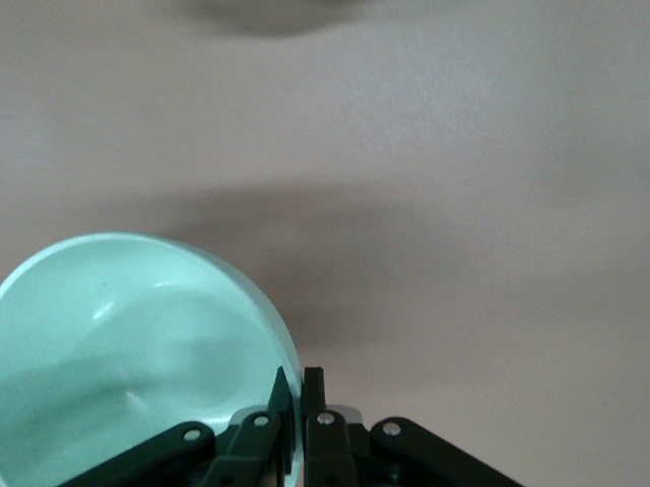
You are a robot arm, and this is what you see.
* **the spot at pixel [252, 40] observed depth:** 22.8 centimetres
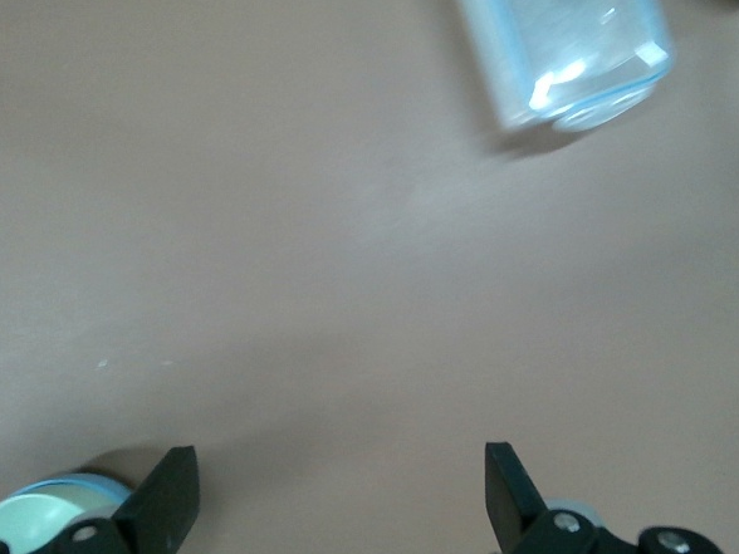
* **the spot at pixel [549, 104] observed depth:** 40.0 centimetres
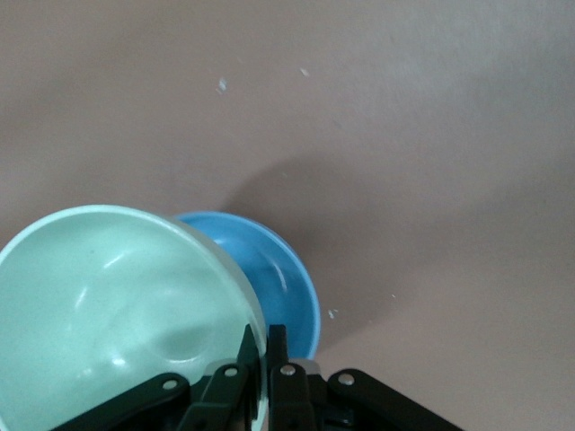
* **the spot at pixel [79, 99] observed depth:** 25.9 centimetres
